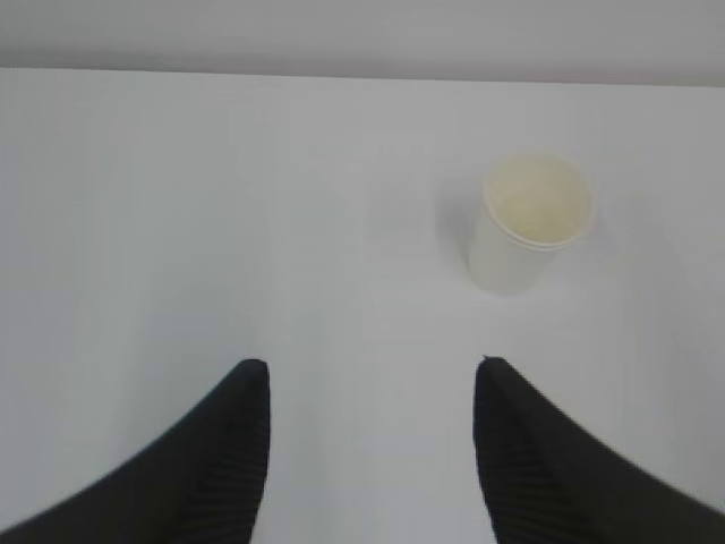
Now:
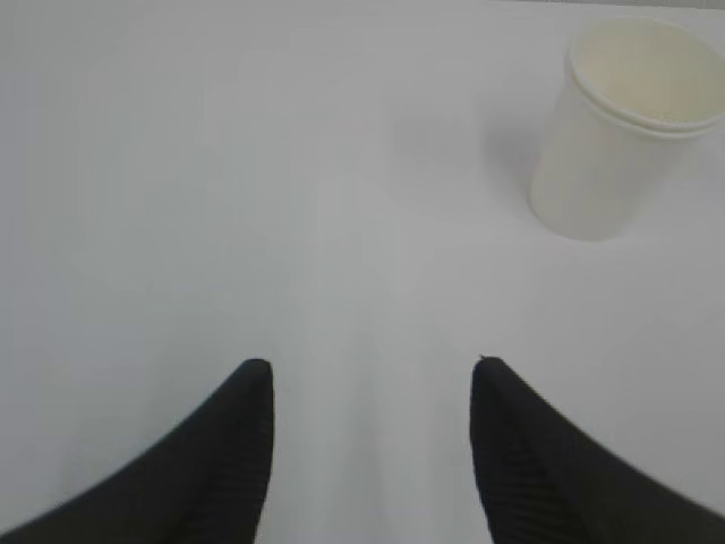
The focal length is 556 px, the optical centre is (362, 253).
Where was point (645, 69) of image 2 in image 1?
[541, 185]
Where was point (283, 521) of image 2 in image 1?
[301, 482]
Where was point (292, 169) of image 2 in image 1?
[302, 235]
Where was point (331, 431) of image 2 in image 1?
[330, 427]
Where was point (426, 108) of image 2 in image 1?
[400, 182]
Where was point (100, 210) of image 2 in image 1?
[169, 270]
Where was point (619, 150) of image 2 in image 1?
[515, 250]
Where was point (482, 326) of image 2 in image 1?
[430, 355]
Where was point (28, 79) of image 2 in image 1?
[104, 160]
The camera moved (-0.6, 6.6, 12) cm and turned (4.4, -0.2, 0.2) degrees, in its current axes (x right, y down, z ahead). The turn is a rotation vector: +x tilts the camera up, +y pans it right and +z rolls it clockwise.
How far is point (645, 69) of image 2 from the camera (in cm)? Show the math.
Match in image 1: (541, 185)
Lens distortion: small
Corrected for the turn = (541, 185) rotated by (-4.4, 0.2, -0.2) degrees = (542, 227)
Disparity in y = 227 − 69 = 158 px
Pixels from centre = 227 − 253 = -26 px
Depth = (focal length × move down − pixels from centre × move ahead) / disparity = (556 × 6.6 − (-26) × 12) / 158 = (3669.6 − (-312)) / 158 = 3981.6 / 158 = 25.2 cm
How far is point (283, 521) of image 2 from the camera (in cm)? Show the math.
Match in image 1: (301, 482)
Lens distortion: small
Corrected for the turn = (301, 482) rotated by (-4.4, 0.2, -0.2) degrees = (302, 534)
Disparity in x = 302 − 283 = 19 px
Pixels from centre = 302 − 362 = -60 px
Depth = (focal length × move right − pixels from centre × move ahead) / disparity = (556 × (-0.6) − (-60) × 12) / 19 = (-333.6 − (-720)) / 19 = 386.4 / 19 = 20.3 cm
